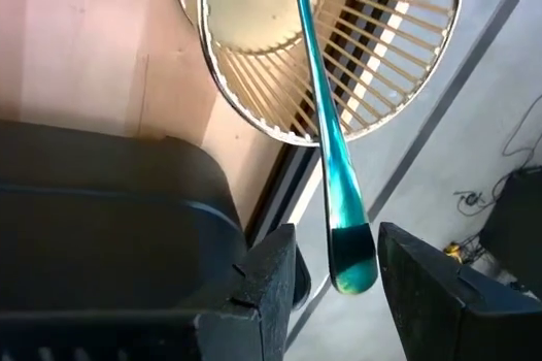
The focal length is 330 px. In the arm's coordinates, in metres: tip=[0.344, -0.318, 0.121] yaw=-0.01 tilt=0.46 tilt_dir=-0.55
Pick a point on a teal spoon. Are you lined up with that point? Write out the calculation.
Teal spoon: pixel (339, 223)
Going straight down, the gripper lands at: (341, 242)
Error right in the image ≈ -0.004 m
Error up in the image ≈ 0.015 m
Image right, in the arm's axes = (cos(yaw), sin(yaw)) = (cos(-0.01), sin(-0.01)) = (1.000, -0.010)
Image up, in the arm's axes = (-sin(yaw), cos(yaw)) = (0.010, 1.000)
Move = error right × image right + error up × image up = -0.004 × (1.000, -0.010) + 0.015 × (0.010, 1.000) = (-0.004, 0.015) m
New position = tip + move = (0.344, -0.318) + (-0.004, 0.015) = (0.340, -0.303) m
Length of the move = √((-0.004)² + 0.015²) = 0.016 m
Lined up (within 0.02 m)? 0.016 < 0.02, so yes
